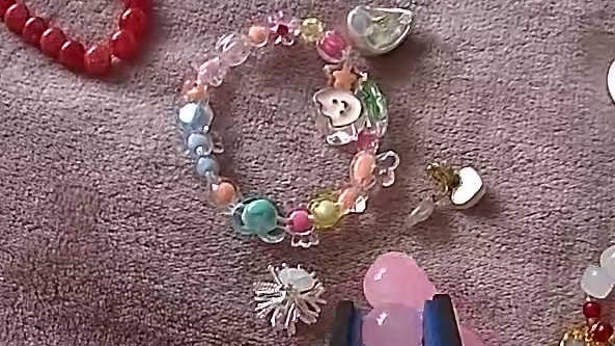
**Question:** Which way along the image's horizontal axis does the gold heart earring need to go to meet the silver flower charm? Reply with left or right. Return JSON.
**Answer:** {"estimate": "left"}

**Question:** Given a maximum jaw aperture of 1 centimetre, is the silver flower charm narrow enough to be grasped between the jaws? Return JSON.
**Answer:** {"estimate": false}

**Question:** Direction in the image for moving the silver flower charm to the gold heart earring? Answer up or down. Return JSON.
**Answer:** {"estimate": "up"}

